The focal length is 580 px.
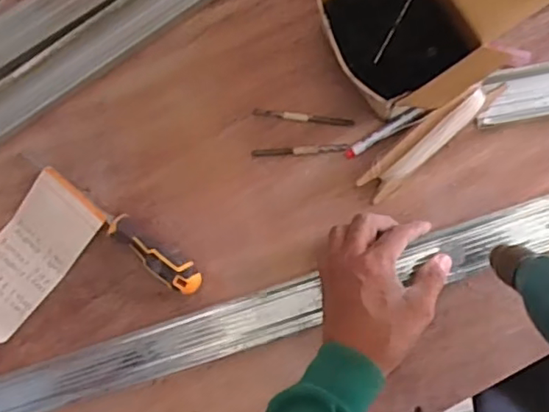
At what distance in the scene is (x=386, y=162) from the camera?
0.539 metres

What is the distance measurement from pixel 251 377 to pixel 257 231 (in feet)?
0.489

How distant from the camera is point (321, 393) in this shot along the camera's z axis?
17.14 inches

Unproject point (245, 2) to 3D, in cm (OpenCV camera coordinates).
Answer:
(-2.9, -20.4, 57.8)

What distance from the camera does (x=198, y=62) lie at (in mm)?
580

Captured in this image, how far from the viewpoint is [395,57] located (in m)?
0.522

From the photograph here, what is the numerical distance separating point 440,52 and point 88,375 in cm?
46.9

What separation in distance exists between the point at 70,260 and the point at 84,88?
0.179m

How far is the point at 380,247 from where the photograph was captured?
1.646 ft

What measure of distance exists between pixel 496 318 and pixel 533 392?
0.088m

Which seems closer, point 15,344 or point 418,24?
point 418,24

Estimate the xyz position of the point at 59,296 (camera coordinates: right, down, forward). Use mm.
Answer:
(-224, 94, 603)

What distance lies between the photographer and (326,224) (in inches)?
22.71

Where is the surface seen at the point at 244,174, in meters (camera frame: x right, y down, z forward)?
(-0.030, -0.032, 0.585)

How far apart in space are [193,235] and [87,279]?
4.67 inches

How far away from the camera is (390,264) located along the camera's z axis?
1.624 feet

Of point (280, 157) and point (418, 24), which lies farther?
point (280, 157)

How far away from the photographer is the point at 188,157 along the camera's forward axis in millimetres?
592

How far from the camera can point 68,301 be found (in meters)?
0.599

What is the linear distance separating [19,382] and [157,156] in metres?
0.280
